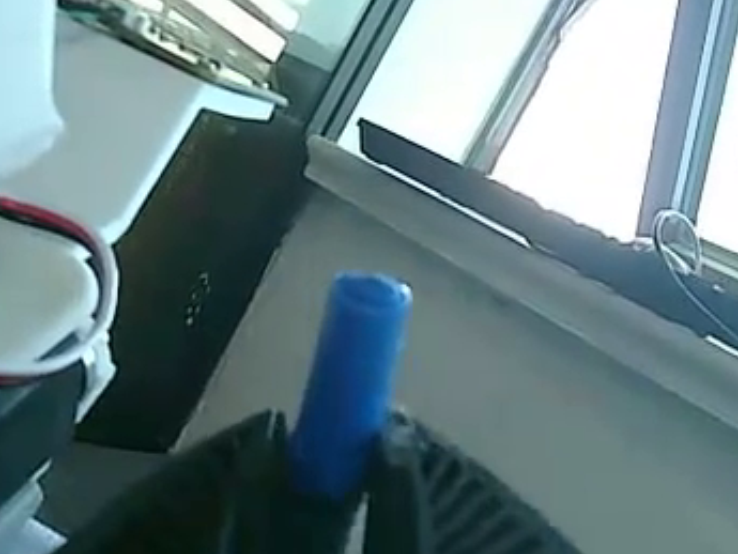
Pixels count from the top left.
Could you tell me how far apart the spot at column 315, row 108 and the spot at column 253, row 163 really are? 6.4 centimetres
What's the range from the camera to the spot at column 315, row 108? 73.6 centimetres
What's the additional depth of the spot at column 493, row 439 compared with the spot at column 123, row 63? 39.3 centimetres
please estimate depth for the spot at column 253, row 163 73.0 centimetres
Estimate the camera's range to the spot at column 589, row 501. 52.2 centimetres
